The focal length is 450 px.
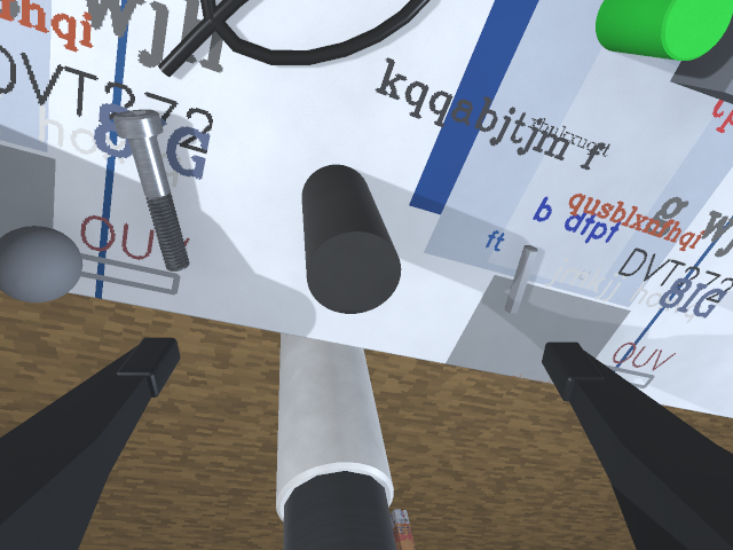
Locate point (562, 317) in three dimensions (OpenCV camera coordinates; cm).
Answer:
(13.3, 2.9, 30.6)

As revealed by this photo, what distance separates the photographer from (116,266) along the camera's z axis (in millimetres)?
241

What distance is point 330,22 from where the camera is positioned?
7.78 inches

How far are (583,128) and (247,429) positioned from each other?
4.621 ft

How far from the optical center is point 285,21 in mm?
195

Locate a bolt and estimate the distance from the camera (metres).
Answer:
(154, 181), 0.206 metres

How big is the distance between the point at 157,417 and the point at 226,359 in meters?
0.306

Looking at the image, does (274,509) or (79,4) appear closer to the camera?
(79,4)

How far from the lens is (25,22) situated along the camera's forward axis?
182mm

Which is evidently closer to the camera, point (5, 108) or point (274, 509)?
point (5, 108)

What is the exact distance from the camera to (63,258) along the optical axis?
20.8 centimetres

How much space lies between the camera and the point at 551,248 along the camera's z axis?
0.275m

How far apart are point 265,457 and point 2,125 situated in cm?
148.7

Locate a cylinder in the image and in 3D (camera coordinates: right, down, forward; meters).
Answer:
[346,243], at (-0.007, -0.011, 0.163)

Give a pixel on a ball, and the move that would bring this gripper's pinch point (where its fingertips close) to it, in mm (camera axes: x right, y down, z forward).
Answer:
(38, 264), offset (-144, -25, 80)

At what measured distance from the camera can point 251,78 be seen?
204 millimetres

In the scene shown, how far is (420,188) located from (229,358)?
3.779 ft

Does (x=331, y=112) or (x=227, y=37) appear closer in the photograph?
(x=227, y=37)

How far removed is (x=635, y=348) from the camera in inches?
13.06

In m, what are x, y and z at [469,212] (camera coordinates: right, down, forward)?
(0.058, -0.035, 0.255)
